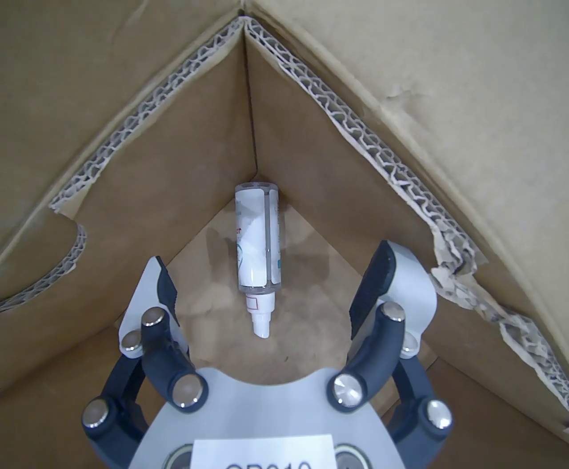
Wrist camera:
Planning a pinch grasp on the small spray bottle: how wide is it (m)? 0.037 meters.
Please report the distance between the lens and the small spray bottle. (in m) 0.176 meters.
How long is the small spray bottle, as best you can tell (m)? 0.142 meters.
